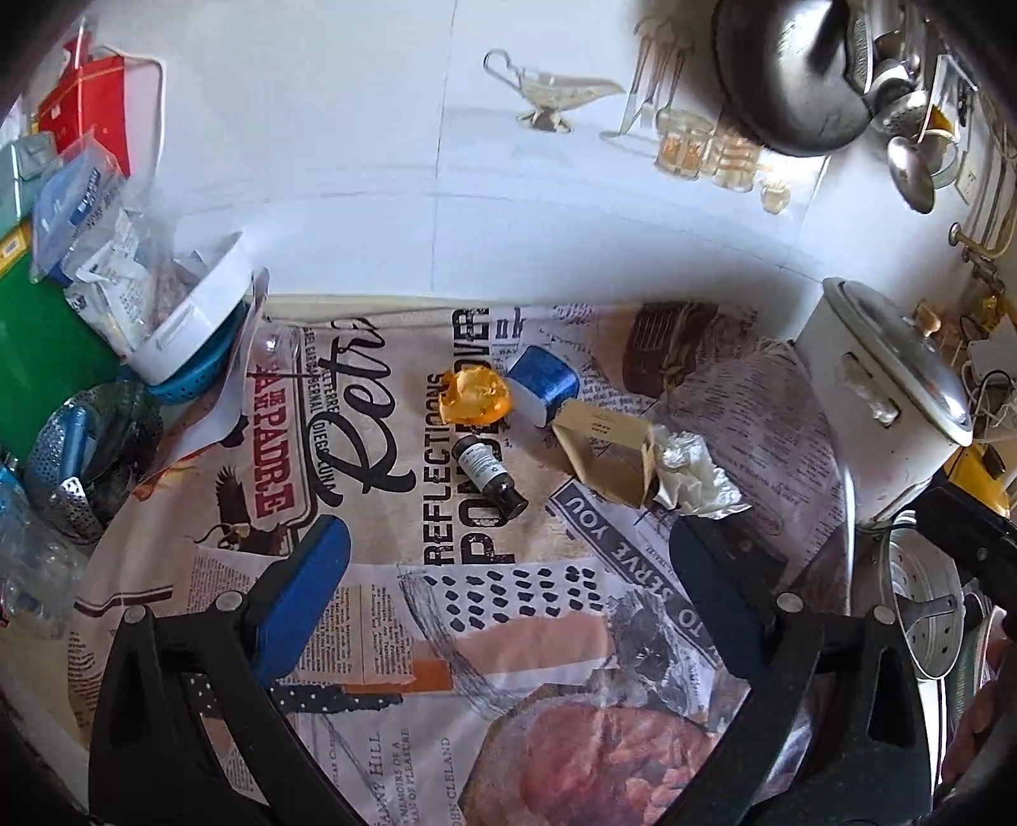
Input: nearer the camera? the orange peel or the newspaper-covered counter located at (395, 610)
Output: the newspaper-covered counter
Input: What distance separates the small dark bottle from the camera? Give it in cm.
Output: about 29.0 cm
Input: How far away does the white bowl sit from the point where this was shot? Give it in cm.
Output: about 23.5 cm
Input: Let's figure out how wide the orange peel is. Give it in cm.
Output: about 6.3 cm
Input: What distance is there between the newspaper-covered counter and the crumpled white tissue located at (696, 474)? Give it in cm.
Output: about 25.3 cm
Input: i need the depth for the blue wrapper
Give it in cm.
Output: about 32.4 cm
